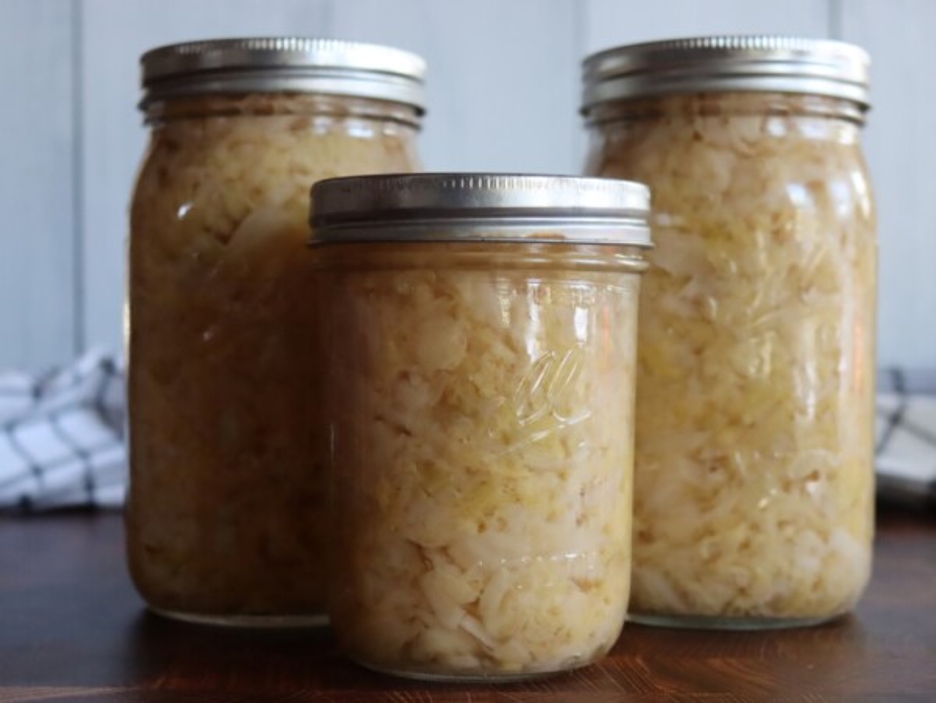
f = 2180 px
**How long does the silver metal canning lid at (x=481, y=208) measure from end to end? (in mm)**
89mm

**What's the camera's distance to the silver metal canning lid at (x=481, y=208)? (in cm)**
57.8cm

